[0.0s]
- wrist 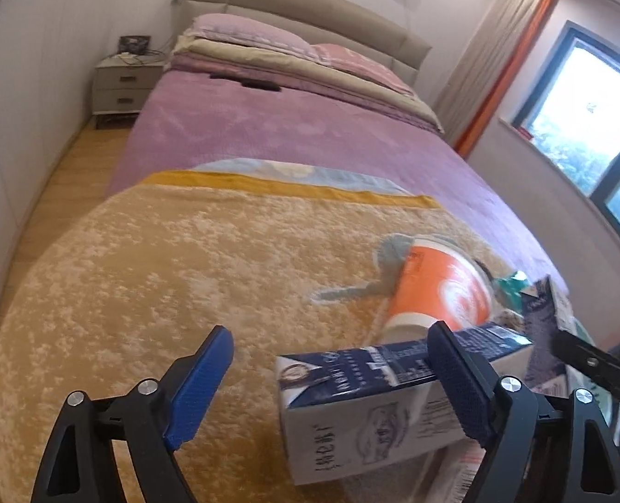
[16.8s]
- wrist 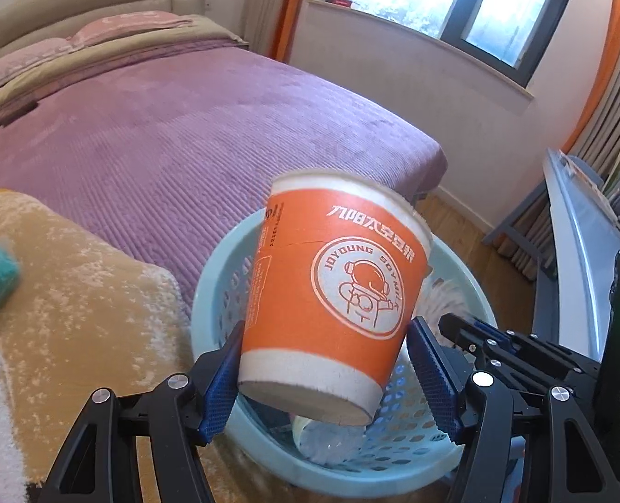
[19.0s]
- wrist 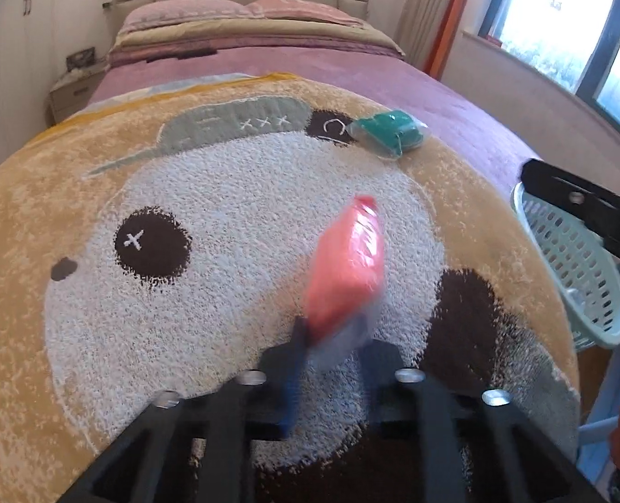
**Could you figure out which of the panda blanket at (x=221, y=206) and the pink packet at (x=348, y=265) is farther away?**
panda blanket

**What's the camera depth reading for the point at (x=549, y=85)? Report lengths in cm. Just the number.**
108.2

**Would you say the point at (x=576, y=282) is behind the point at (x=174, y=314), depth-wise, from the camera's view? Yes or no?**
Yes.

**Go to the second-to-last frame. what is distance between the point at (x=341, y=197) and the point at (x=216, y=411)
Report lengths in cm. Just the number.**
8.7

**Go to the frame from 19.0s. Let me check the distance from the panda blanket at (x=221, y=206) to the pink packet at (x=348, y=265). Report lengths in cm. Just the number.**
9.9

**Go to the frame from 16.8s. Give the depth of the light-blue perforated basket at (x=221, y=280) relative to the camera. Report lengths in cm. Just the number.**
19.5

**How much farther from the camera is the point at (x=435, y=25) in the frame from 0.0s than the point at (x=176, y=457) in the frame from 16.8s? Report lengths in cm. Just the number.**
165.1

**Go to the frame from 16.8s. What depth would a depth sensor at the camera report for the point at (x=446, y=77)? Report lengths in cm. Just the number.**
127.2

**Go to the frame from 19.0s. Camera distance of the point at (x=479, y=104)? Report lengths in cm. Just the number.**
164.5

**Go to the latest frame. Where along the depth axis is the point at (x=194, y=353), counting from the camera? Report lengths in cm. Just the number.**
11.6

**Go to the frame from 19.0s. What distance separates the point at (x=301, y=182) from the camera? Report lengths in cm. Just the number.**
18.9

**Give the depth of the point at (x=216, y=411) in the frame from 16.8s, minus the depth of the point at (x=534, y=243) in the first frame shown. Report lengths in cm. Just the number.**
-102.3

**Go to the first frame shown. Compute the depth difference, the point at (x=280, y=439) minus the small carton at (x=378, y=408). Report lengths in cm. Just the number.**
3.5

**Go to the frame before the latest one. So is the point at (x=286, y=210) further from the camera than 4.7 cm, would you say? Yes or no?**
Yes.

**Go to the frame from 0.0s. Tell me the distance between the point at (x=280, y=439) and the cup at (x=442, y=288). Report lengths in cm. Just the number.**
14.2

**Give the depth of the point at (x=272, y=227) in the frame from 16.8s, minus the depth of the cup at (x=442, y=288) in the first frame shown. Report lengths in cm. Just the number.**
-6.9

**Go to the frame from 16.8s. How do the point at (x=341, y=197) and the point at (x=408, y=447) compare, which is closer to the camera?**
point at (x=341, y=197)

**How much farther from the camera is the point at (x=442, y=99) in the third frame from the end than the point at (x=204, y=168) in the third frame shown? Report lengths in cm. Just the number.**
203.0

